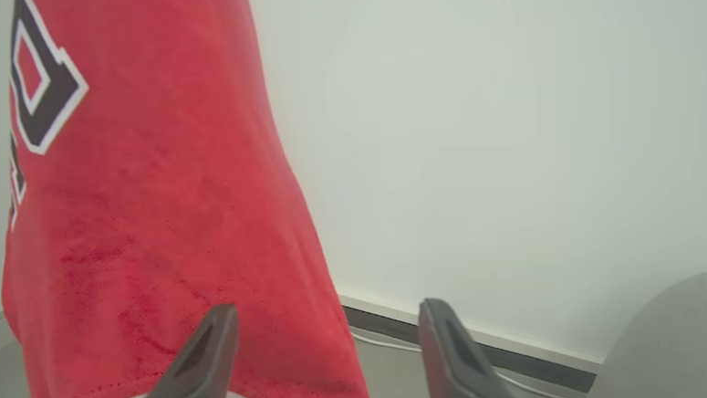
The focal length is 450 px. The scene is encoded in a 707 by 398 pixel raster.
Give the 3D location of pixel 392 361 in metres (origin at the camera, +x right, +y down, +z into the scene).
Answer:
(0.071, 0.297, 0.805)

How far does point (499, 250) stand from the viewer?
2.321ft

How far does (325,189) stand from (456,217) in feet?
0.728

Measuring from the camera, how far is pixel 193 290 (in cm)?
11.7

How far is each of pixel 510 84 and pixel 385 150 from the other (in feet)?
0.629

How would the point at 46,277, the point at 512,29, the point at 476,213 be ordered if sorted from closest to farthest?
1. the point at 46,277
2. the point at 512,29
3. the point at 476,213

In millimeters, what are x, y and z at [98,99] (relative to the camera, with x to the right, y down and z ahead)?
(-64, -25, 113)

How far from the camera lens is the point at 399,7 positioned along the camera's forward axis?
0.633 metres

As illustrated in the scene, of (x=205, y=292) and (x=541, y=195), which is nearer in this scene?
(x=205, y=292)

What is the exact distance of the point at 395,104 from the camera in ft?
2.236

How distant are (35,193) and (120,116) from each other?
0.103 feet

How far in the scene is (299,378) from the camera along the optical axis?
12.2 cm

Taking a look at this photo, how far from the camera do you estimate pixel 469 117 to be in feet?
2.138

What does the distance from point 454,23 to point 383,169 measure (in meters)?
0.219

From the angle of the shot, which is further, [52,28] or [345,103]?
[345,103]

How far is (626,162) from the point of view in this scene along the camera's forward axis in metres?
0.602

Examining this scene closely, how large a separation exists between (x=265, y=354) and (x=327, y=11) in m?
0.625

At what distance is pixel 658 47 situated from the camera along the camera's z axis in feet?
1.804

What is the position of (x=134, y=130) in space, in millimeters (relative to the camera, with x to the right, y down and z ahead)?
(-56, -17, 115)

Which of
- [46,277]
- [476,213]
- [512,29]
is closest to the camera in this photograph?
[46,277]

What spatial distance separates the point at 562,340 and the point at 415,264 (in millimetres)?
265

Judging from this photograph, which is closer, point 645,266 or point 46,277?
point 46,277

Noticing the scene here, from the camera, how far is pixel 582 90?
1.942 ft
